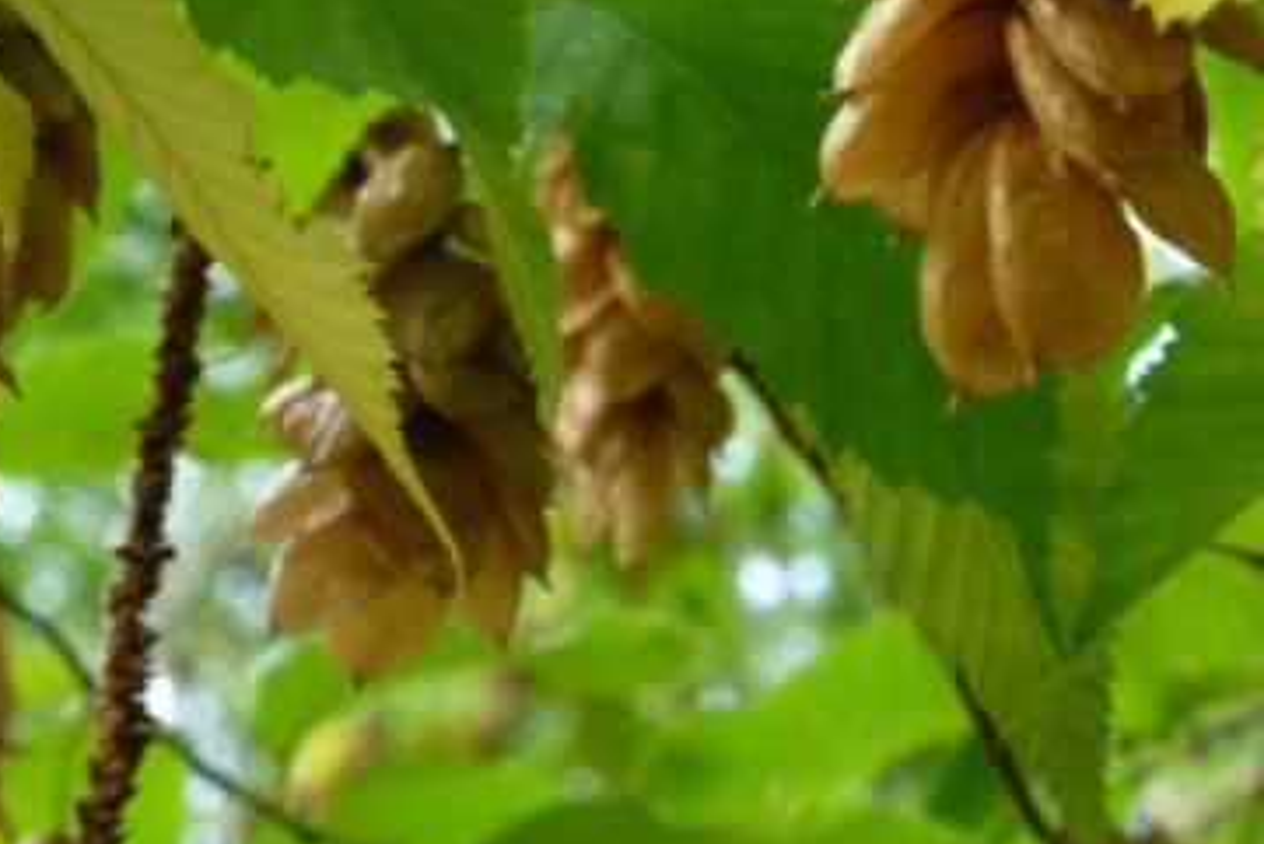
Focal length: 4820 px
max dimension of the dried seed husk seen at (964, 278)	0.6 inches
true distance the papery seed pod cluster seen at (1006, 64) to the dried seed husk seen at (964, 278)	0.5 inches
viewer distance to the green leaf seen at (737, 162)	16.7 inches
